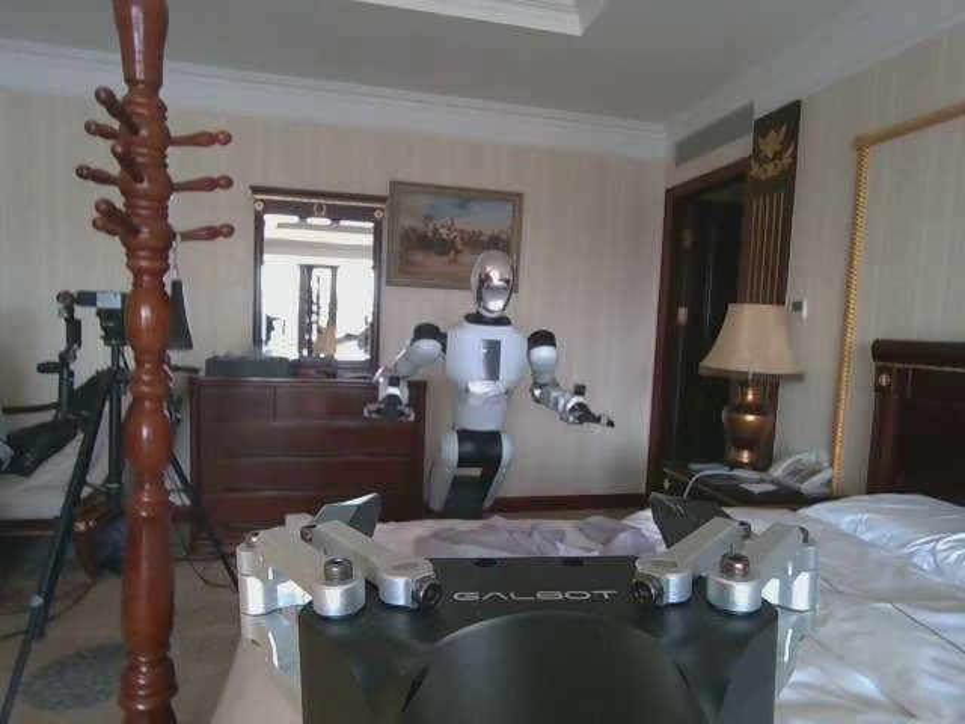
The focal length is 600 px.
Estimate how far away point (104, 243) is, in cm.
319.2
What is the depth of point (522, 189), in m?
3.675
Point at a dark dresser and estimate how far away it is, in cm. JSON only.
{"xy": [294, 454], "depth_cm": 304.3}
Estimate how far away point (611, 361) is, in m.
3.899
